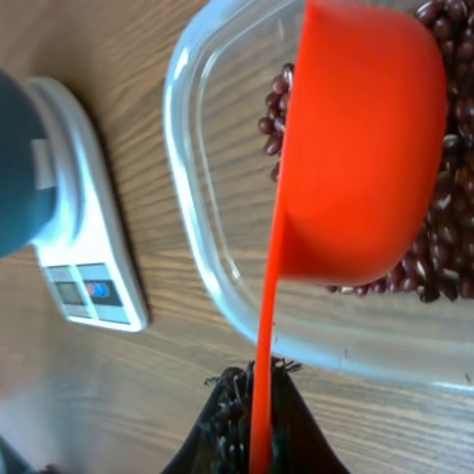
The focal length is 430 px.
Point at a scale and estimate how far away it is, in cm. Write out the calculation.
Location: (80, 244)
Opposite edges: (32, 77), (104, 327)
Size in the image = √((104 − 32)² + (327 − 77)²) = 260 px
Real size ≈ 21.4 cm
Depth = focal length × real size / size in the image = 430 × 21.4 / 260 = 35.4 cm
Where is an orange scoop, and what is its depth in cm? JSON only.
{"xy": [362, 149], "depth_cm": 9.4}
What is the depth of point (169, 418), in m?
0.370
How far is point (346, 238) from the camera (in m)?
0.098
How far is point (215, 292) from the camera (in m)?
0.157
